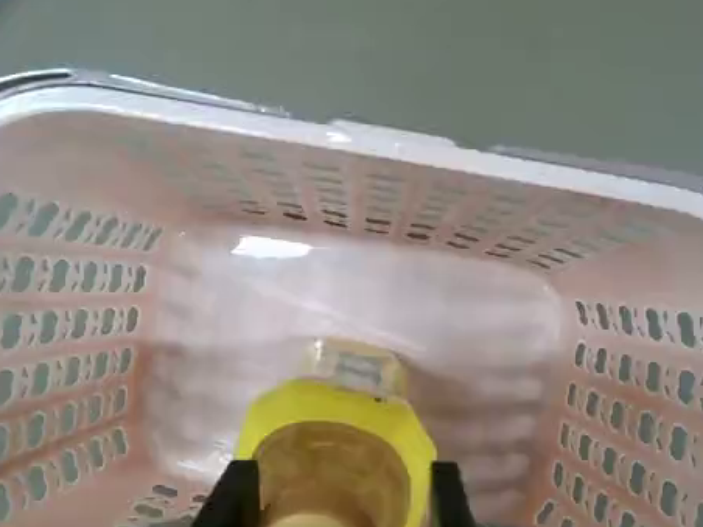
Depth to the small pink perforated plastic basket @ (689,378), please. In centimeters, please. 22.4 cm
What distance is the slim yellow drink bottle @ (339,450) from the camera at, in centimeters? 15.9 cm
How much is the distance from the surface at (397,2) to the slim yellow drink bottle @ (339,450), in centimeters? 28.4 cm
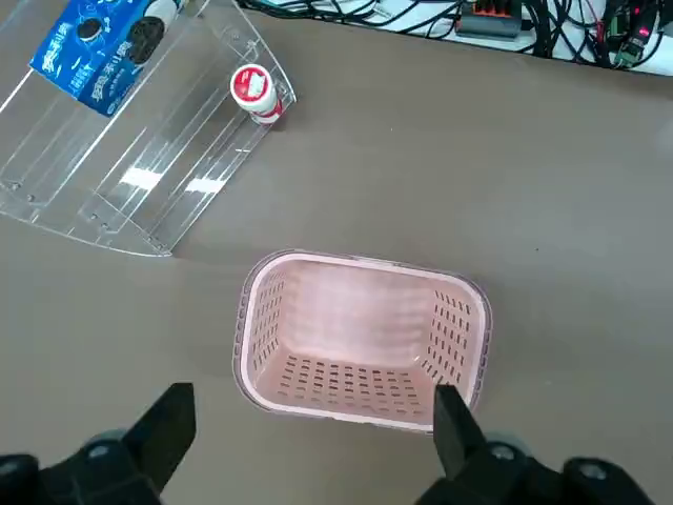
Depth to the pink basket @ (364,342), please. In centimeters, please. 65.7 cm
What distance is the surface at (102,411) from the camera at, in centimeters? 66.6 cm
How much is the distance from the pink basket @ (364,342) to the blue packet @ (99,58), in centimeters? 50.2 cm
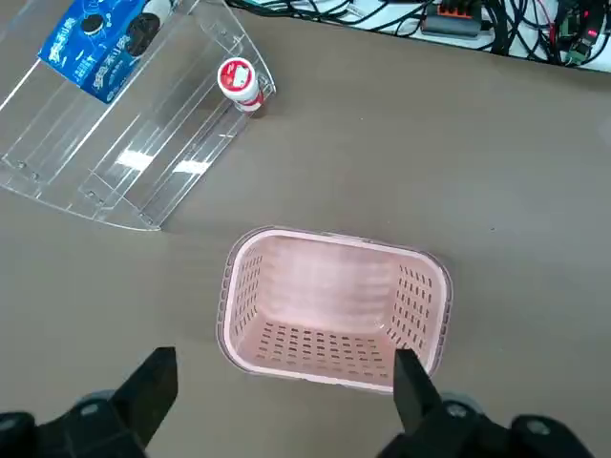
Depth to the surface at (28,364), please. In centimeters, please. 66.3 cm
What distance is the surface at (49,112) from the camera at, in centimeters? 61.2 cm
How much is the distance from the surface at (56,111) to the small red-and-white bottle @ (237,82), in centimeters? 33.2 cm
